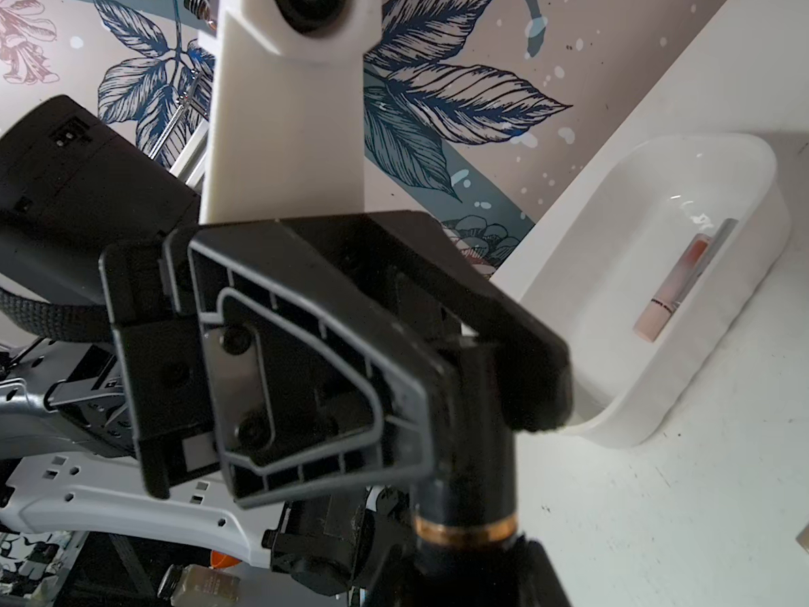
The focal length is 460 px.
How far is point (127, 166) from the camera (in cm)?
16.8
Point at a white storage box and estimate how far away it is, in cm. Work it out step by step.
Pixel: (690, 181)
Endpoints: (573, 223), (725, 330)
Apparent size = sqrt((725 - 573)^2 + (330 - 223)^2) = 186 px
Real size: about 16.1 cm
Distance = focal length * real size / apparent size = 460 * 16.1 / 186 = 39.8 cm
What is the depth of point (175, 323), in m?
0.120
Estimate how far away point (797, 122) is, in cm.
37.9
